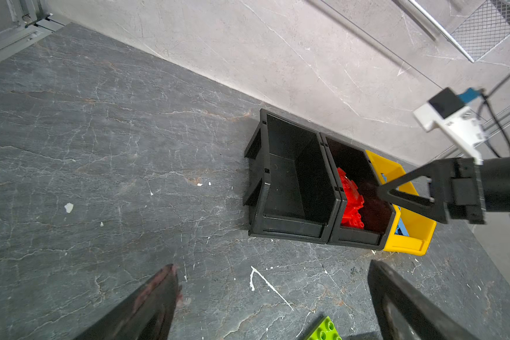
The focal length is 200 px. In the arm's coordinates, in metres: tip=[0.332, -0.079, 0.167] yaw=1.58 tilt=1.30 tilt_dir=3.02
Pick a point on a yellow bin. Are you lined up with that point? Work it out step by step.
Yellow bin: pixel (413, 244)
Going straight down, the gripper lands at: (206, 334)
Offset right in the image ≈ 0.342 m
Offset up in the image ≈ 0.135 m
Image right, in the arm's axes = (cos(yaw), sin(yaw)) = (cos(1.58), sin(1.58)) = (-0.009, 1.000)
Image up, in the arm's axes = (-sin(yaw), cos(yaw)) = (-1.000, -0.009)
Move = offset right × image right + offset up × image up = 0.342 × (-0.009, 1.000) + 0.135 × (-1.000, -0.009) = (-0.138, 0.341) m
New position = tip + move = (0.332, -0.079) + (-0.138, 0.341) = (0.194, 0.262) m
Length of the move = √((-0.138)² + 0.341²) = 0.368 m
Lined up (within 0.02 m)? 0.368 ≥ 0.02, so no
